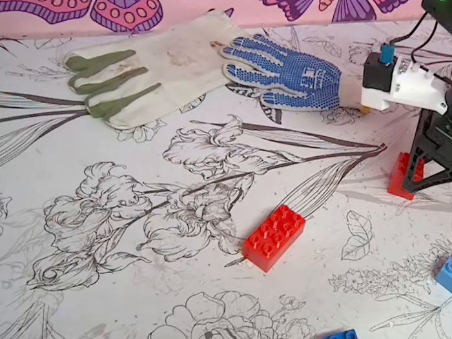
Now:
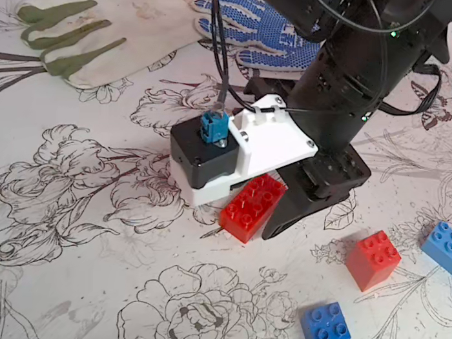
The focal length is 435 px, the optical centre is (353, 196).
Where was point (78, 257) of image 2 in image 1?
[113, 283]
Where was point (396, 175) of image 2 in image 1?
[411, 208]
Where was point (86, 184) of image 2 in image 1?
[122, 216]
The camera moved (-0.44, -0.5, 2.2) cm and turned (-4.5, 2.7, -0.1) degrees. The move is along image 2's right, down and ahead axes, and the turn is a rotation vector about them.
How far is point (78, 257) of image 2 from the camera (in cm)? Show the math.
In image 1: (113, 283)
Lens distortion: small, but non-square pixels can throw off triangulation
Depth by eye ≈ 35.2 cm
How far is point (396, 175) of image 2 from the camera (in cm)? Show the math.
In image 1: (411, 208)
Lens distortion: small
Without the rotation = (411, 208) rotated by (4.5, -2.7, 0.1) degrees = (390, 174)
Shift in x = 390 − 396 = -6 px, too small to triangulate
Depth by eye ≈ 50.6 cm
